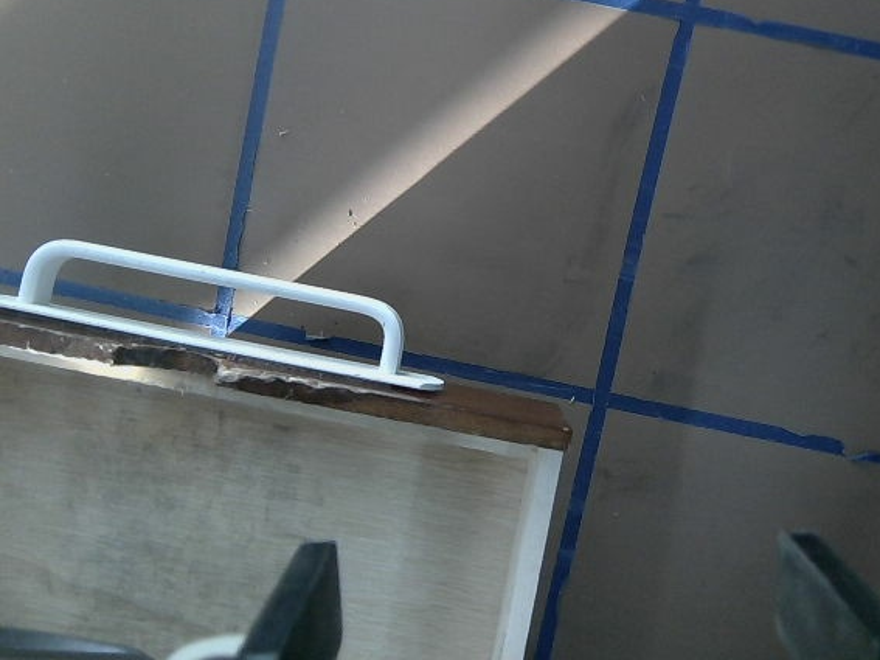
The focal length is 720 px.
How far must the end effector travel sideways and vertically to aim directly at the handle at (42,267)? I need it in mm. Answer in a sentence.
The horizontal and vertical correction to target the handle at (42,267) is 207mm left and 52mm up.
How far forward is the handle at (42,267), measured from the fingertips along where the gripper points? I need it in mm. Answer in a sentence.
The along-axis distance from the fingertips to the handle at (42,267) works out to 148mm.
